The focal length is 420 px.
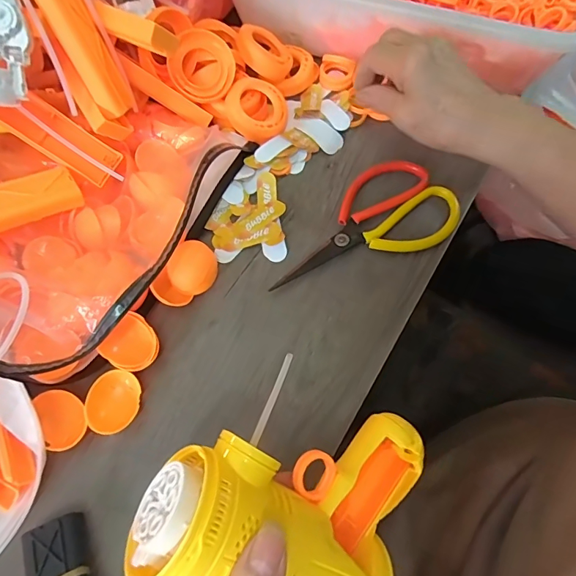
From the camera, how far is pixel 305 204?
37.1 cm

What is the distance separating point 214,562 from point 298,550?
0.139 ft

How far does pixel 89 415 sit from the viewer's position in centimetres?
28.0

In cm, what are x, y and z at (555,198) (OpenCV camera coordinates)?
(19.4, -6.5, 30.4)

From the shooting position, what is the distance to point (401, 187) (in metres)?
0.378

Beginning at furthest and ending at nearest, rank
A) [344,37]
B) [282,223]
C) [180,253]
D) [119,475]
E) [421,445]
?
[344,37] > [282,223] > [180,253] > [119,475] > [421,445]

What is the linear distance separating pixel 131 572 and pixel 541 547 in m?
0.186

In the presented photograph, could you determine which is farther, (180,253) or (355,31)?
(355,31)

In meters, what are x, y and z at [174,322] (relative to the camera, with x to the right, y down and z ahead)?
(-0.088, 0.026, 0.325)

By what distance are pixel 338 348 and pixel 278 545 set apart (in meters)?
0.170

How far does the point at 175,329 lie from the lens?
1.060ft

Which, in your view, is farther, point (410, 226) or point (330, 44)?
point (330, 44)

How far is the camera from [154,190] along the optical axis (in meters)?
0.332

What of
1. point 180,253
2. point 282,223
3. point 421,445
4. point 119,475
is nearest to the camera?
point 421,445

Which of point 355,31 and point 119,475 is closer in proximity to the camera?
point 119,475

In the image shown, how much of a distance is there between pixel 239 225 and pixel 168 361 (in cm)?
12.7

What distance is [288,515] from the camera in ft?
0.624

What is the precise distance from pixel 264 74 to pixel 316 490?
35.6cm

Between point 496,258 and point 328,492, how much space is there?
50.7 cm

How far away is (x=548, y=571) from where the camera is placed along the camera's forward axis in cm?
18.6

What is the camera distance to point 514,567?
0.211 metres

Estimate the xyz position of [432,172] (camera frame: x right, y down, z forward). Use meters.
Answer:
(0.130, -0.104, 0.379)

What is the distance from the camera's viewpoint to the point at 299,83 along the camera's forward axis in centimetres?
42.0
